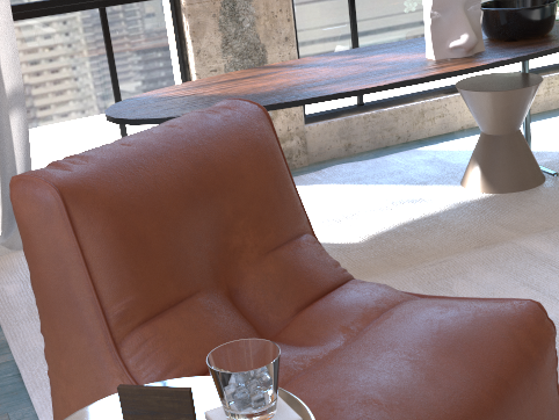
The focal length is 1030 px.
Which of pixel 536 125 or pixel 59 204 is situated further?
pixel 536 125

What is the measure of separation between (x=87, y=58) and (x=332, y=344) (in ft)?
8.02

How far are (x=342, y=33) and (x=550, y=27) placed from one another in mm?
1010

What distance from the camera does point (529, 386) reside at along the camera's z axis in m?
1.99

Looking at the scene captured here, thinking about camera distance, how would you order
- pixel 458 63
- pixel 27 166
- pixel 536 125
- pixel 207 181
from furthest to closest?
pixel 536 125 > pixel 27 166 > pixel 458 63 > pixel 207 181

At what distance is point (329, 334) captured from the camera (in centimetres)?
210

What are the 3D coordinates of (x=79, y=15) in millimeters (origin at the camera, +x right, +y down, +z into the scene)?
(-785, -762, 4123)

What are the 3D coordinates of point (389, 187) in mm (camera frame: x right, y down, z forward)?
(439, -90, 4109)

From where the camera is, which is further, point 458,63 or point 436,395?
point 458,63

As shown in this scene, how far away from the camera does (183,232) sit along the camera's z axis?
2.07 metres

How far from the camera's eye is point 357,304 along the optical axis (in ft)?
7.16

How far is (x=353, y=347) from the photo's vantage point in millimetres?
2035

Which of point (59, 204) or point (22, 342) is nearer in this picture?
point (59, 204)

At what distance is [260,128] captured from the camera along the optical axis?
2318mm

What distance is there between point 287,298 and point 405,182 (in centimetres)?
203

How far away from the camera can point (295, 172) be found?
4489 mm

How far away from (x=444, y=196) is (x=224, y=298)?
1.95 m

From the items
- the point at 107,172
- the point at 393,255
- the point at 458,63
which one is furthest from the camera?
the point at 458,63

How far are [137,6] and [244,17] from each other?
43 cm

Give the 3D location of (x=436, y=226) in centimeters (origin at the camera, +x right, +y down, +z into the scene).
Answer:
(55, 6, 360)

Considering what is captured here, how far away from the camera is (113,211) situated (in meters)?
1.96

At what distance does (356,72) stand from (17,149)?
1285 mm

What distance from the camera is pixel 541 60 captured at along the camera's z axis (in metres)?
5.00
